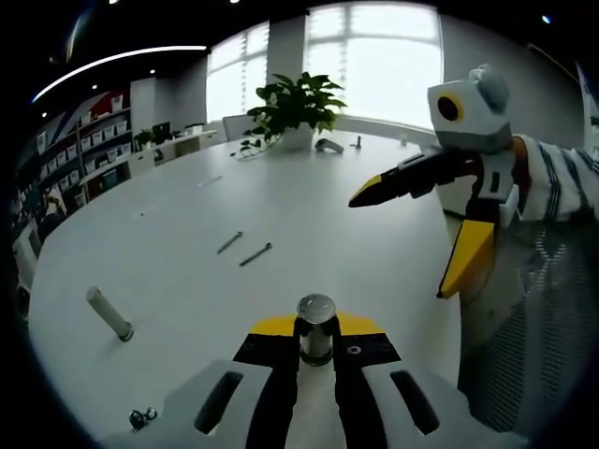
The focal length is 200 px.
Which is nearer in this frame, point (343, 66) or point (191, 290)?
point (191, 290)

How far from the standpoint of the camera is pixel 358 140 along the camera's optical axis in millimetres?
919

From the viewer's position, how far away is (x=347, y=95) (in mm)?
2009

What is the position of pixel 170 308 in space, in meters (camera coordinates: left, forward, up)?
(0.153, 0.160, -0.085)

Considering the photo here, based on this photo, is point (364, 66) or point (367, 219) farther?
point (364, 66)

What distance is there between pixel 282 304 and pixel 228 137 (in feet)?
5.165

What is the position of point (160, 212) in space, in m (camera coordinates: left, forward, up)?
(0.326, 0.332, 0.035)

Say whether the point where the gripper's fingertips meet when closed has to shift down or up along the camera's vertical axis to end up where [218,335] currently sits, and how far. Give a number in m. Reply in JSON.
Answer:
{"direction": "down", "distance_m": 0.038}

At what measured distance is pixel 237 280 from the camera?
0.675 ft

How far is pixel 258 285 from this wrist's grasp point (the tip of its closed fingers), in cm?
10.6

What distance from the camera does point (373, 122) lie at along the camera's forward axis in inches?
78.87

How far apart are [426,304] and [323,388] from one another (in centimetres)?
13.8

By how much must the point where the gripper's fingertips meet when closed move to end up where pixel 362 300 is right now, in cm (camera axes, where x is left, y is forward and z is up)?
(-4.7, 7.4, -1.5)

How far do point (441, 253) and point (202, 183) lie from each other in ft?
1.831

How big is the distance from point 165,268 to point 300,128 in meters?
0.756

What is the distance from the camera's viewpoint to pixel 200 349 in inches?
5.14

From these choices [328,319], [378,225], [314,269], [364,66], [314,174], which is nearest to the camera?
[328,319]

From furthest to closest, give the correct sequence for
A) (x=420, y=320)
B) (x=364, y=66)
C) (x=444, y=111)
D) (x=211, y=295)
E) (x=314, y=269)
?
(x=364, y=66), (x=314, y=269), (x=211, y=295), (x=420, y=320), (x=444, y=111)

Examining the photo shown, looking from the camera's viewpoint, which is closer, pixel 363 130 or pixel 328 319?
pixel 328 319

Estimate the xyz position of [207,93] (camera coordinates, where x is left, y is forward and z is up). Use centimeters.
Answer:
(217.1, 293.2, 279.5)

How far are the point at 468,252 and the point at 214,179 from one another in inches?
22.35

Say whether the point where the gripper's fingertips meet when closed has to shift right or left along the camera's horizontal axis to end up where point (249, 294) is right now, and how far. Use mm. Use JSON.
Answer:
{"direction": "left", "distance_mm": 69}

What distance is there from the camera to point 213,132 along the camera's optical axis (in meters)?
2.590

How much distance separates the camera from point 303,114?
2.240 feet

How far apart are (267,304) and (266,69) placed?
319.6 centimetres

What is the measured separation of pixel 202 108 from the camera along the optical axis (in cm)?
316.9

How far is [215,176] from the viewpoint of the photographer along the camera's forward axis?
518 millimetres
